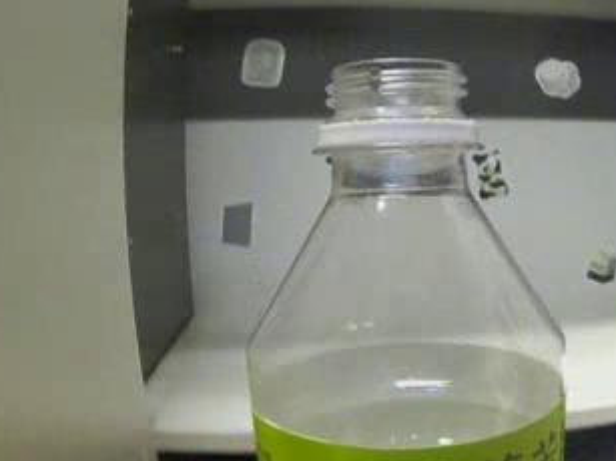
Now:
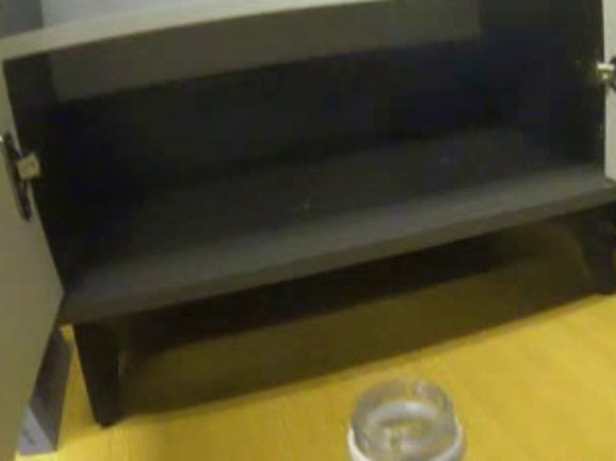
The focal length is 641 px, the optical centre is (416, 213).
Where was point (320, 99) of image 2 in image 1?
hidden
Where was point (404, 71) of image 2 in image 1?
hidden
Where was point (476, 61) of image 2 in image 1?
out of view
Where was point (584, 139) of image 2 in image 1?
out of view
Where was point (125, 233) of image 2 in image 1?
out of view
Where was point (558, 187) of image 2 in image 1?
out of view
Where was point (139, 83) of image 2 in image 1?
hidden
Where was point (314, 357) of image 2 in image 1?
out of view
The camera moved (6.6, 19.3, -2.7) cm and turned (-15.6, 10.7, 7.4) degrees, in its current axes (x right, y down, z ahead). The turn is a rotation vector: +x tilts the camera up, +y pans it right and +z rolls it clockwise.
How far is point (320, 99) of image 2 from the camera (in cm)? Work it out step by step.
Same point in image 1: hidden, so can't triangulate
Depth: about 67.3 cm
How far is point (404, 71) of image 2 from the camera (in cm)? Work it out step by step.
Same point in image 1: hidden, so can't triangulate
Depth: about 69.5 cm
